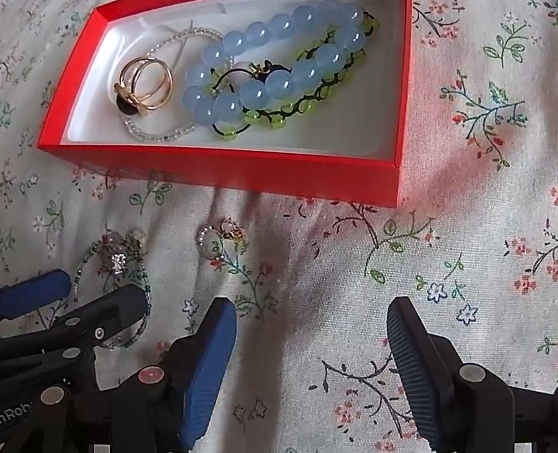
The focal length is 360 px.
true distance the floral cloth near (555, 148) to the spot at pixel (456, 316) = 96 millimetres
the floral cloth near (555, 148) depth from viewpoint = 131 millimetres
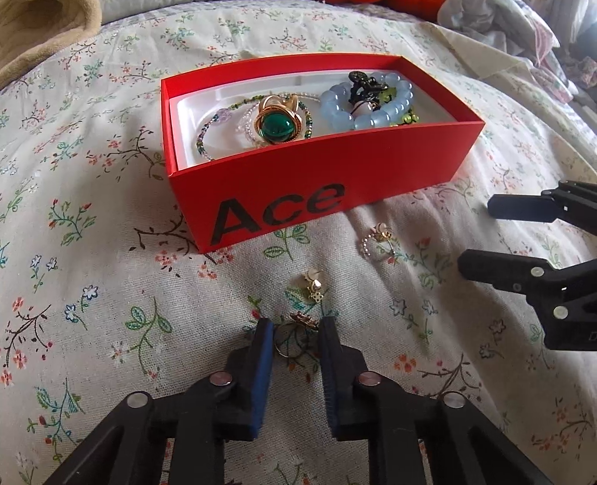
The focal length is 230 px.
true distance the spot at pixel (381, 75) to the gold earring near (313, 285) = 155 millimetres
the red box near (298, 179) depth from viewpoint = 116 millimetres
